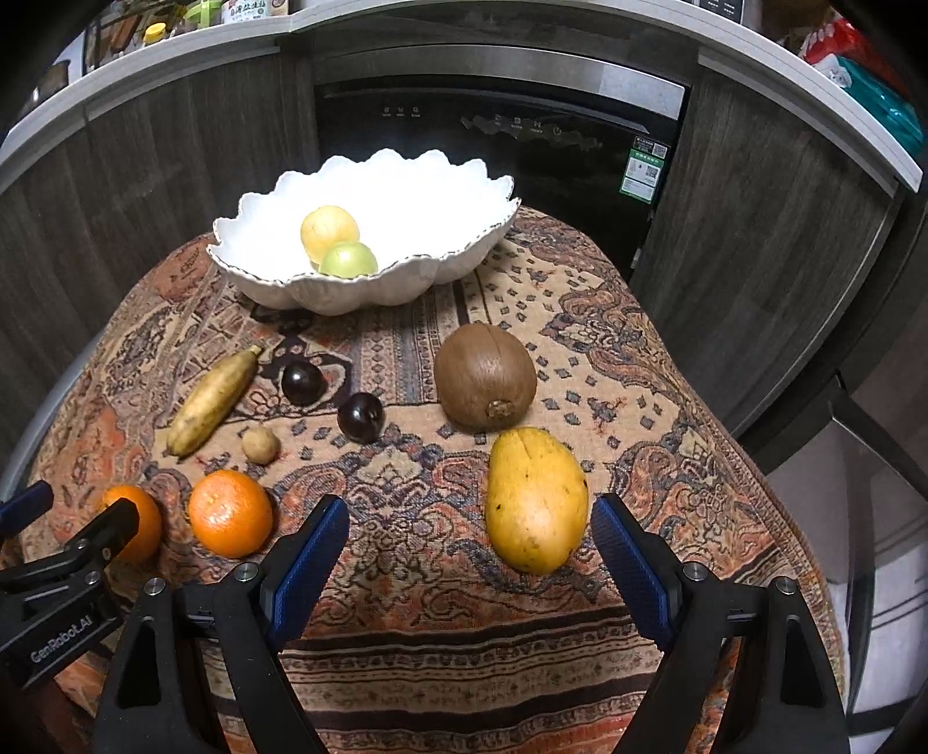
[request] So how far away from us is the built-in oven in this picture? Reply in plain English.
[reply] 40.1 centimeters from the camera.
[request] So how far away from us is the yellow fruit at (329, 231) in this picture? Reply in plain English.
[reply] 26.2 centimeters from the camera.
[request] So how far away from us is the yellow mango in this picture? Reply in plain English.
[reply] 14.9 centimeters from the camera.
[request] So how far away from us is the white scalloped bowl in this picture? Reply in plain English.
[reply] 22.1 centimeters from the camera.
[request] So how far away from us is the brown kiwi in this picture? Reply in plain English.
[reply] 18.1 centimeters from the camera.
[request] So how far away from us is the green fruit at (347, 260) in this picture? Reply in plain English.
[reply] 24.1 centimeters from the camera.
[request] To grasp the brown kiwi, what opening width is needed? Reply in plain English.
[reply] Roughly 5.5 centimeters.
